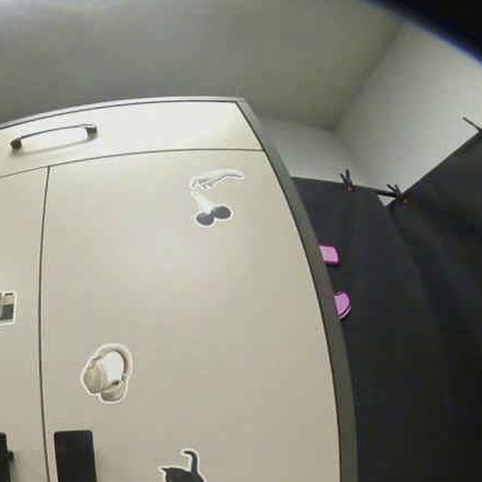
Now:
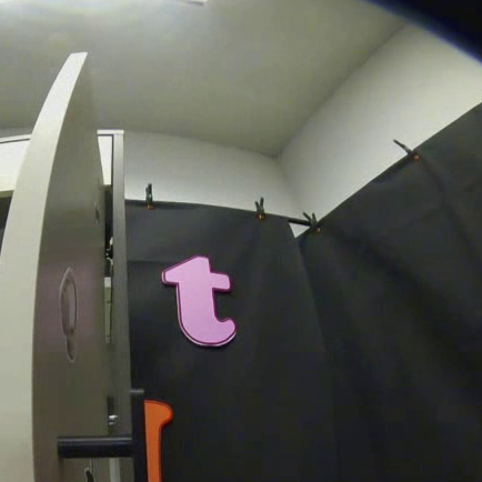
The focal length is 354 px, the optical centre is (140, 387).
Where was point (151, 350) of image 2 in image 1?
hidden
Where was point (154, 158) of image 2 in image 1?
hidden
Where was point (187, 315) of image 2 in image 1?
hidden
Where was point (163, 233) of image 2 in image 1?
hidden
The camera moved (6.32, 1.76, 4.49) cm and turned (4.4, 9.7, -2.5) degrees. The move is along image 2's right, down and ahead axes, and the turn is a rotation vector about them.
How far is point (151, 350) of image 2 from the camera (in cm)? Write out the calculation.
In image 1: hidden, so can't triangulate
Depth ≈ 71.8 cm
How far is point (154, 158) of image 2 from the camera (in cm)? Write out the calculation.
In image 1: hidden, so can't triangulate
Depth ≈ 147.4 cm
